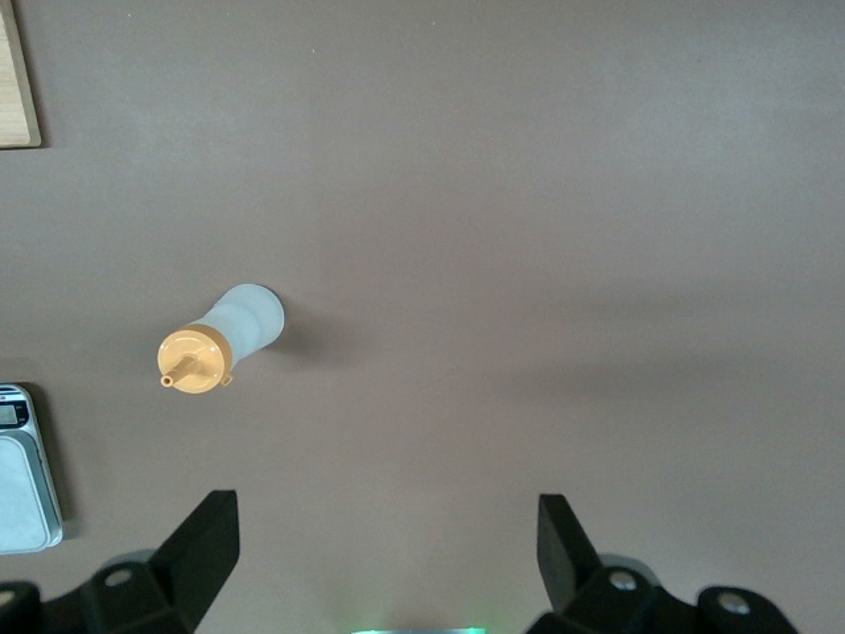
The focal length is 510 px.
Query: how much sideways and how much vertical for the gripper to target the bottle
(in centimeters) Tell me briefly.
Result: 16.5 centimeters to the left and 0.2 centimeters up.
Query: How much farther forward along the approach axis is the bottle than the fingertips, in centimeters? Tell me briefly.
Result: The bottle: 23.9 centimeters.
